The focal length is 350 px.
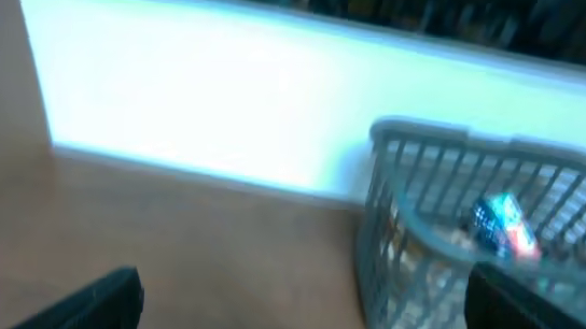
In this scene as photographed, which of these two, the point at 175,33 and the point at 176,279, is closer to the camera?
the point at 176,279

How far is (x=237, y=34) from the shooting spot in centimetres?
64.9

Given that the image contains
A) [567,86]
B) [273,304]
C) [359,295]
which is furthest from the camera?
[567,86]

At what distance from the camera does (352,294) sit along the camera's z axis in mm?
623

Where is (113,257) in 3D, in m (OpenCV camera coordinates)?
(-0.310, 0.161, 0.591)

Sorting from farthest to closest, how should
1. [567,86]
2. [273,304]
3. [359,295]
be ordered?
[567,86]
[359,295]
[273,304]

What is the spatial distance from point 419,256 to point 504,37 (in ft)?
1.635

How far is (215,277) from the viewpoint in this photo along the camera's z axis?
597 millimetres

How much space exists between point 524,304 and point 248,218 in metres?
0.685

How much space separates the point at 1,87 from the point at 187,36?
36.8 centimetres

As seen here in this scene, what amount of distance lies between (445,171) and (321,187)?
290 mm

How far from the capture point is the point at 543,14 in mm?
634

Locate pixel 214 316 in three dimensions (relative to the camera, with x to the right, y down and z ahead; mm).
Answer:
(-122, 237, 540)

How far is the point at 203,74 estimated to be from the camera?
69.6 cm

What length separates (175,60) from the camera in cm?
68.3

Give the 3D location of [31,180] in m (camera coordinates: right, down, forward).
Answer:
(-0.547, 0.033, 0.707)

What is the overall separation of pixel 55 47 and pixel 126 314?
2.590 ft

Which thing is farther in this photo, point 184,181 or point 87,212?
point 184,181

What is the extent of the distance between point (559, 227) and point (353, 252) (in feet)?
1.241

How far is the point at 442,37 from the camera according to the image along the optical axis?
666 millimetres

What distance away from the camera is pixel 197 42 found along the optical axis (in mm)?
661

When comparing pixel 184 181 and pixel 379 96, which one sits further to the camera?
pixel 184 181

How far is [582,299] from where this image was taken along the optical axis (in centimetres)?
41.1
